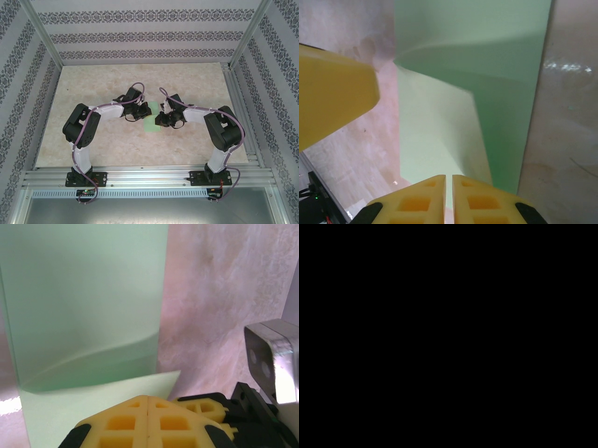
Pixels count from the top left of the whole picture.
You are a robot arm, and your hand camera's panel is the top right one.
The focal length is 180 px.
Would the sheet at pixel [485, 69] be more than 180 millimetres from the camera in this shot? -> no
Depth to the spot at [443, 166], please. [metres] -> 0.120 metres from the camera.
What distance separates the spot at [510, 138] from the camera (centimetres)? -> 8.5 centimetres, roughly.
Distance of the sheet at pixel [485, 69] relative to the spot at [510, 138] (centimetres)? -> Just about 3.4 centimetres.
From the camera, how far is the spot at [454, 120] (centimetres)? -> Somewhere near 10.5 centimetres.
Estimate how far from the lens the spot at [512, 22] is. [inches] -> 2.9 inches.
